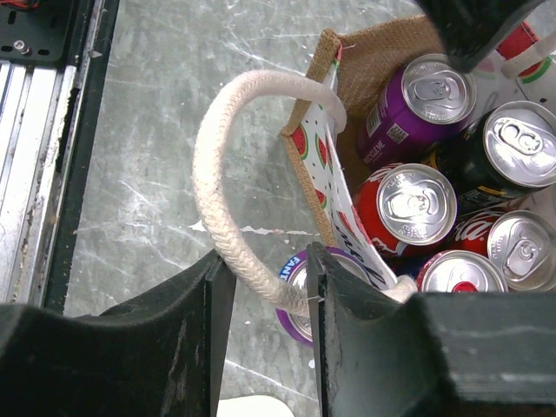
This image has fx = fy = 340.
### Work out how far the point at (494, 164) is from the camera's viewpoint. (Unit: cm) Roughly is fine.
roughly 19 centimetres

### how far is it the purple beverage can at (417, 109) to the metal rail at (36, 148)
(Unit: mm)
roughly 343 millimetres

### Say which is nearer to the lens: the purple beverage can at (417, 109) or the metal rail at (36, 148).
the purple beverage can

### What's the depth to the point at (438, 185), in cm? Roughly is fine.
roughly 22 centimetres

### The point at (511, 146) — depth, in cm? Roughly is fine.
roughly 20 centimetres

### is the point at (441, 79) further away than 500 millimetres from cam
no

